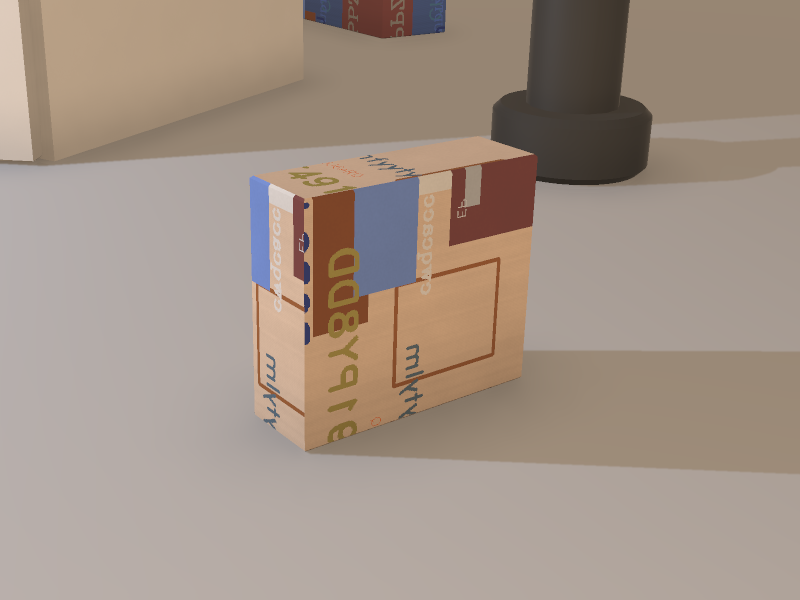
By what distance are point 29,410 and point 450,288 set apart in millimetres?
139

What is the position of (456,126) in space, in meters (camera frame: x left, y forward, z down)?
(-0.036, 0.732, -0.109)

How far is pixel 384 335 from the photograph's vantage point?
35.3 cm

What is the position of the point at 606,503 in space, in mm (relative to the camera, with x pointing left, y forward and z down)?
(-58, 327, 57)

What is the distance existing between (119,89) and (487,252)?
0.372 m

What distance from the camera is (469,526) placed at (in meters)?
0.314

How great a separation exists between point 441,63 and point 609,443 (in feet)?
2.011

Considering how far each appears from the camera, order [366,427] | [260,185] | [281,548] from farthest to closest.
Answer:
1. [366,427]
2. [260,185]
3. [281,548]

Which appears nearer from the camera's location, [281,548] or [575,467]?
[281,548]

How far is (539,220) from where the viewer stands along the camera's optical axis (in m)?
0.561

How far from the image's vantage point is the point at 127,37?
0.668m

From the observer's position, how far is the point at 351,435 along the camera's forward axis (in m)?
0.358

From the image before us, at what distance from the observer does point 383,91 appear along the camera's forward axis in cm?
82.2

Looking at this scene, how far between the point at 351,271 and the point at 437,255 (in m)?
0.033

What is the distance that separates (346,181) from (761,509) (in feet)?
0.492

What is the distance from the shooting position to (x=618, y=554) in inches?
11.97

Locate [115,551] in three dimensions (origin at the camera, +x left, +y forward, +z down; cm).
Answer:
(7.3, 29.9, 6.5)

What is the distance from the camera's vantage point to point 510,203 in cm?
36.9

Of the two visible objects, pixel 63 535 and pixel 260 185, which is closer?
pixel 63 535

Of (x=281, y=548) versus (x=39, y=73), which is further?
(x=39, y=73)

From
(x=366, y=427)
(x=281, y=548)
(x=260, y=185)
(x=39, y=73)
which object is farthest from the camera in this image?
(x=39, y=73)

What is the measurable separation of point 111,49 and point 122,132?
49mm

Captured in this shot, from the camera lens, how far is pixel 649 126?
2.062 ft
